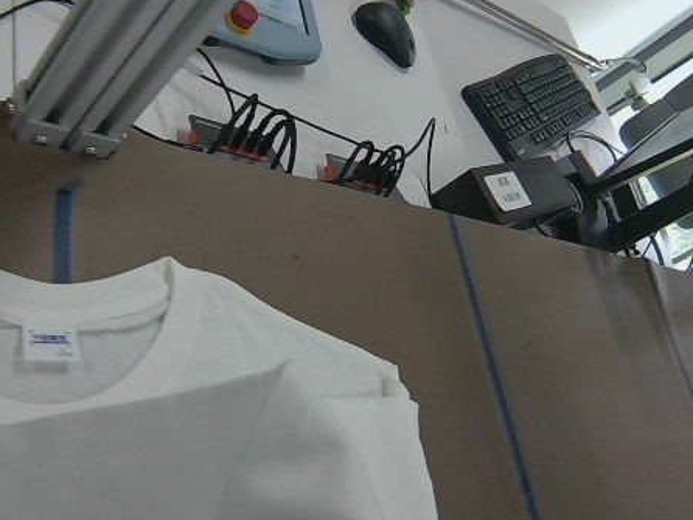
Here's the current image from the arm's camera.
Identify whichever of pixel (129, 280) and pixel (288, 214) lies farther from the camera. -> pixel (288, 214)
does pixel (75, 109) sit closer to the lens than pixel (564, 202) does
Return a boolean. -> True
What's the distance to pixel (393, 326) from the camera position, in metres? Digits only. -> 0.599
